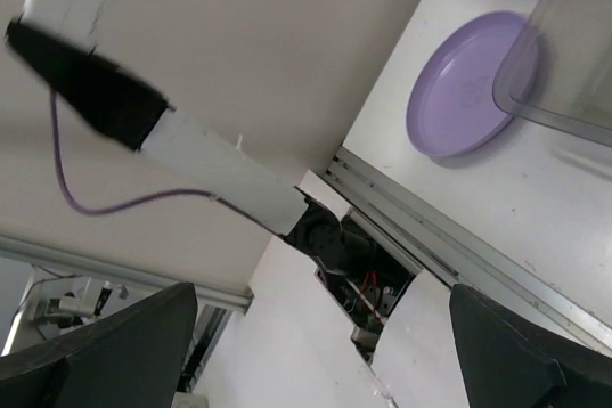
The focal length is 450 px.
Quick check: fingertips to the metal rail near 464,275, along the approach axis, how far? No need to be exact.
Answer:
22 cm.
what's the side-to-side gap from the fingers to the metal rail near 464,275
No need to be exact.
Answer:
Right by 15 cm.
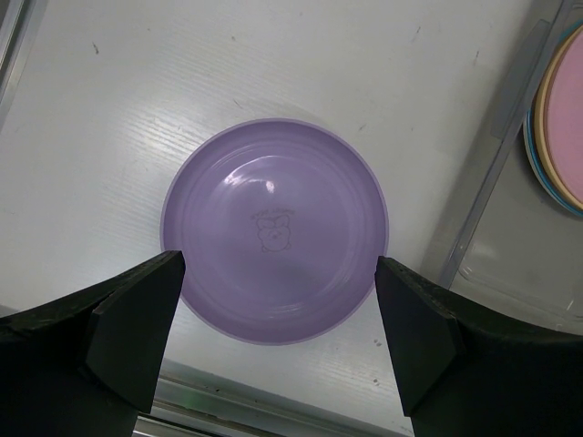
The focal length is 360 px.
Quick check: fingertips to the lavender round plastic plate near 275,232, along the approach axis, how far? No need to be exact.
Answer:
12 cm.
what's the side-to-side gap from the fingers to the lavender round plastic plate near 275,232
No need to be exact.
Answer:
Left by 1 cm.
